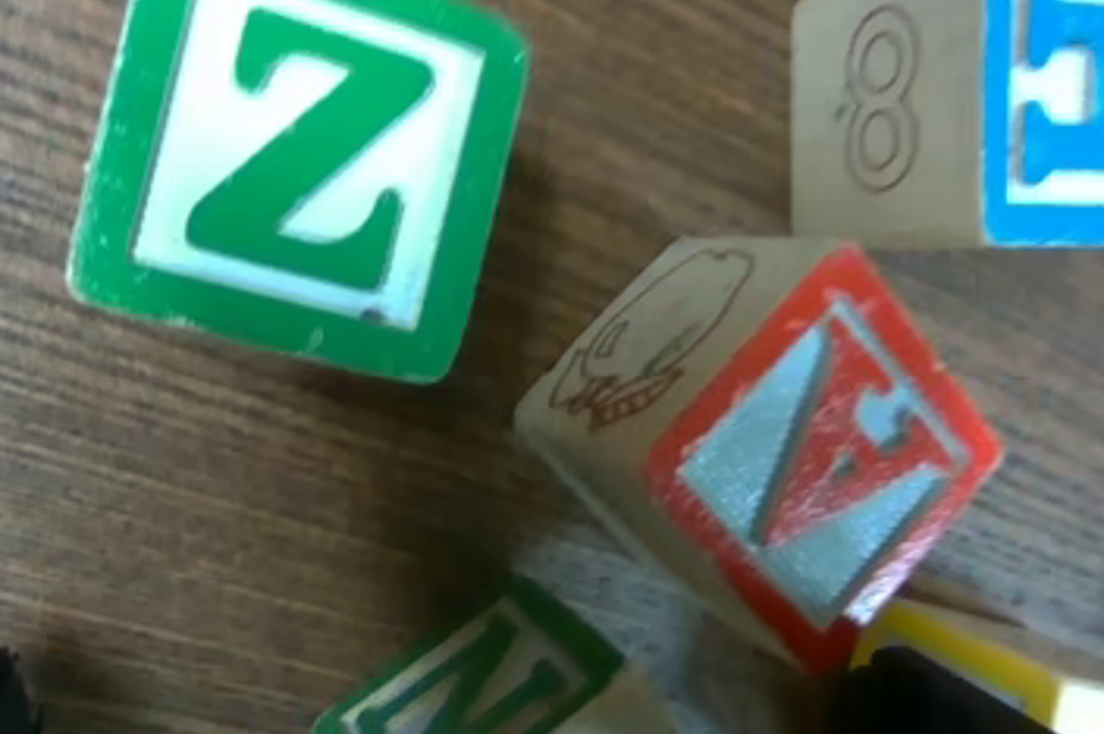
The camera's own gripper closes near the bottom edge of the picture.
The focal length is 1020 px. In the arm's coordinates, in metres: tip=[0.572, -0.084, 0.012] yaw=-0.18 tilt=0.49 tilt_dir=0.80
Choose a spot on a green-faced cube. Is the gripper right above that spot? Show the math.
Green-faced cube: at (318, 86)
Where the gripper would land: (439, 702)
Offset right in the image ≈ -0.013 m
Offset up in the image ≈ 0.055 m
Image right, in the arm's axes = (cos(yaw), sin(yaw)) = (cos(-0.18), sin(-0.18)) = (0.984, -0.179)
Image up, in the arm's axes = (-sin(yaw), cos(yaw)) = (0.179, 0.984)
Move = offset right × image right + offset up × image up = -0.013 × (0.984, -0.179) + 0.055 × (0.179, 0.984) = (-0.003, 0.056) m
New position = tip + move = (0.572, -0.084) + (-0.003, 0.056) = (0.569, -0.028) m
Length of the move = √((-0.003)² + 0.056²) = 0.056 m
Lined up (within 0.02 m)? 0.056 ≥ 0.02, so no
